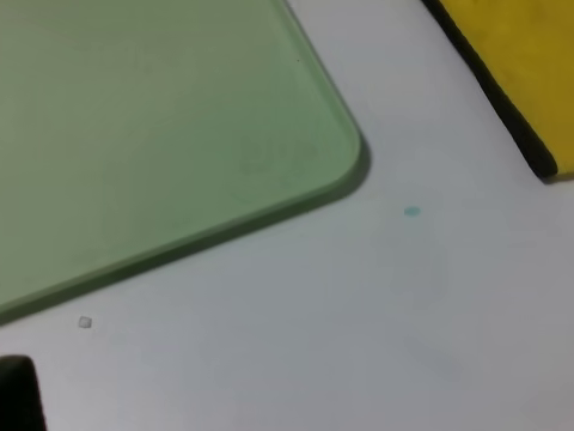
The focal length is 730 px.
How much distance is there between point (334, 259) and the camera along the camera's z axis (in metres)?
0.405

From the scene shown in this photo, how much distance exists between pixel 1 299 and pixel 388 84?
10.35 inches

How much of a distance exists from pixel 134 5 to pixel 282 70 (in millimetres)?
121

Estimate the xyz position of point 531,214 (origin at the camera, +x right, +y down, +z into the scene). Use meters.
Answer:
(0.138, 0.000, 0.409)

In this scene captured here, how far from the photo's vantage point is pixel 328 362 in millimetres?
374

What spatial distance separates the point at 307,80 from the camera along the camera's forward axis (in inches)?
18.40

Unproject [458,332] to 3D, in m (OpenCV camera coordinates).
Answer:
(0.089, 0.061, 0.377)

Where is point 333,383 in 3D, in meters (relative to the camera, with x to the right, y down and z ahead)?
(0.023, 0.085, 0.368)

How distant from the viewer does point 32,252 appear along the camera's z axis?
417 mm

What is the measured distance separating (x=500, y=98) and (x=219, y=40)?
0.187 m

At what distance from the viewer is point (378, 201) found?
0.421m

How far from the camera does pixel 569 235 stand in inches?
15.77

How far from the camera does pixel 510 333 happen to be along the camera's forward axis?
0.374 metres

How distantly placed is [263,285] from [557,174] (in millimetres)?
180

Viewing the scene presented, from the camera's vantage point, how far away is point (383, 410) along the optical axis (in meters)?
0.359

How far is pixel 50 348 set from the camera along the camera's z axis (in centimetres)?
39.1

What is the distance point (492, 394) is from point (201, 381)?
0.146m

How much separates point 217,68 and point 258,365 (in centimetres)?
20.3
